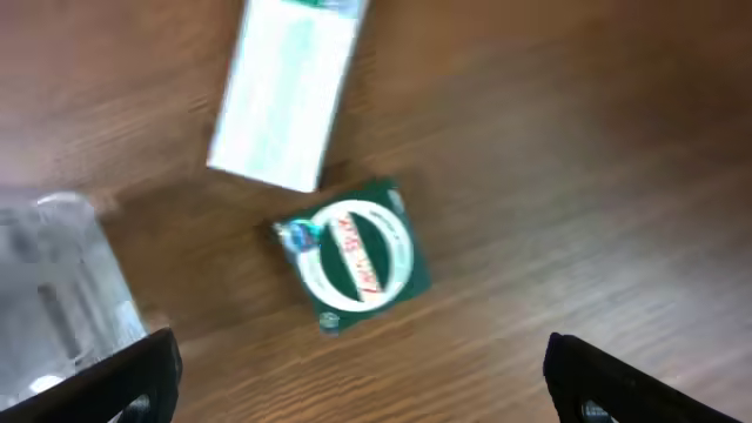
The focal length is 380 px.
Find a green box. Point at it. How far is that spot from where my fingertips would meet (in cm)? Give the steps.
Where the fingertips would meet: pixel (371, 350), depth ≈ 9.5 cm
Green box: pixel (348, 239), depth ≈ 19.1 cm
Forward = object depth - fingertip depth = 19.1 - 9.5 = 9.6 cm
Right of the fingertips ≈ -1.2 cm
Down from the fingertips ≈ -2.0 cm
Distance = √(forward² + right² + down²) = √(9.6² + (-1.2)² + (-2.0)²) = 9.9 cm
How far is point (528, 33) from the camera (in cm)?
21.8
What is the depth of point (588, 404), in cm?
8.0
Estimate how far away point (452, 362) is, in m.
0.23
